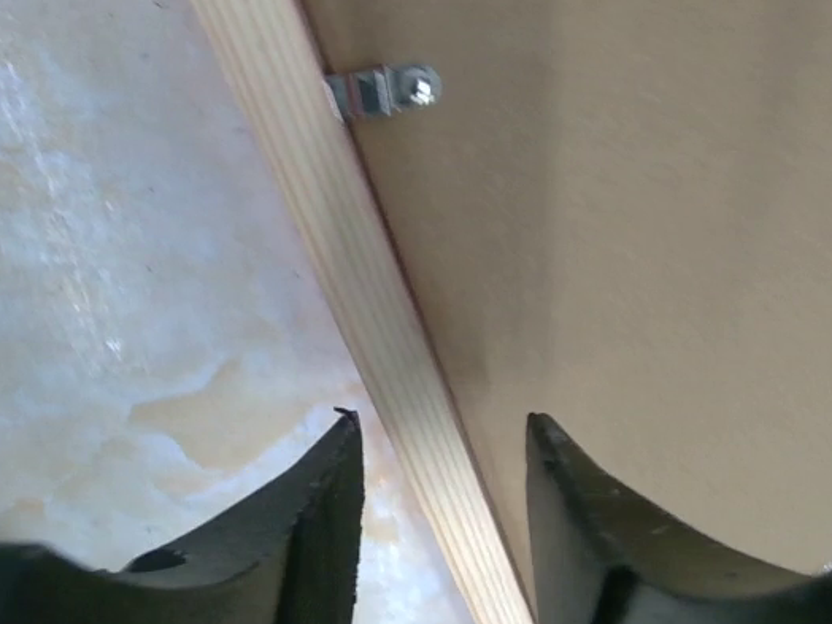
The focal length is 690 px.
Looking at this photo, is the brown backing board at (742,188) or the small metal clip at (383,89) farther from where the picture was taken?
brown backing board
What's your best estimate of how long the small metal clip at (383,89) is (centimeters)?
2
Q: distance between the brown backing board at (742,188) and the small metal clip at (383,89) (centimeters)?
9
